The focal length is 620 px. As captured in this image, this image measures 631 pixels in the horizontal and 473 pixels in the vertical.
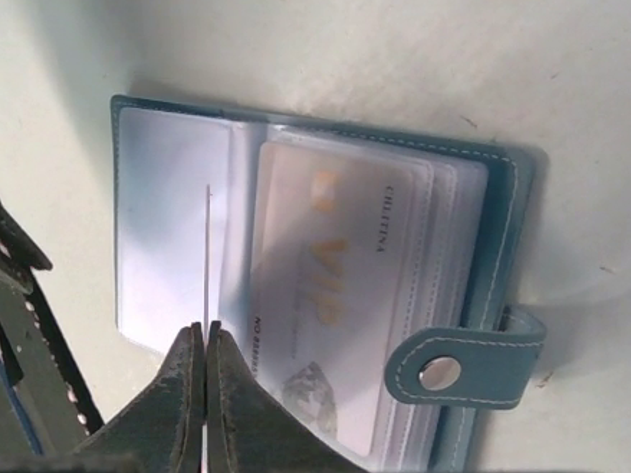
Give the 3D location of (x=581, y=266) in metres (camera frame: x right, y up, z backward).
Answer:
(0.064, -0.008, -0.164)

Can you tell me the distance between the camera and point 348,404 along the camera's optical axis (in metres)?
0.188

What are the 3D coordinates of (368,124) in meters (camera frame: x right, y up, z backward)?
(0.015, 0.033, -0.188)

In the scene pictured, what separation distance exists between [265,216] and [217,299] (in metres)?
0.042

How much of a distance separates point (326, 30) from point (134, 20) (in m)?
0.087

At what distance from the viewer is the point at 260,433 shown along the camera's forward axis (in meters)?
0.082

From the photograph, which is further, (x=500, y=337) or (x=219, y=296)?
(x=219, y=296)

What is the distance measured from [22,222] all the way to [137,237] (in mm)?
108

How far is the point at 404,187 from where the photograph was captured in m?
0.164

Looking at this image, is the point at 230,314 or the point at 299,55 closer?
the point at 299,55

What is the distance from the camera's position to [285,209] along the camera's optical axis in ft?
0.625

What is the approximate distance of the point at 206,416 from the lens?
9.0cm

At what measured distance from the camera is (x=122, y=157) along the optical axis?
23.3 centimetres

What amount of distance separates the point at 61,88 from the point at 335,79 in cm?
14.2

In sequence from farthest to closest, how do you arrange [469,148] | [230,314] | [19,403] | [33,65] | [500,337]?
[19,403]
[33,65]
[230,314]
[469,148]
[500,337]

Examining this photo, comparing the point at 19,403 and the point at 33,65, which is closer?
the point at 33,65

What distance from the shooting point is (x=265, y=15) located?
20.0 cm

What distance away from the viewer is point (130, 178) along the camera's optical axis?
0.233 m

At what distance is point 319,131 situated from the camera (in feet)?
0.629

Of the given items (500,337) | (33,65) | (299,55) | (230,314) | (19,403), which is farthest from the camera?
(19,403)

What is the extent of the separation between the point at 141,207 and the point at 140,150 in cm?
2.2

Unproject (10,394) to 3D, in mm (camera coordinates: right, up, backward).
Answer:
(-180, -94, -340)
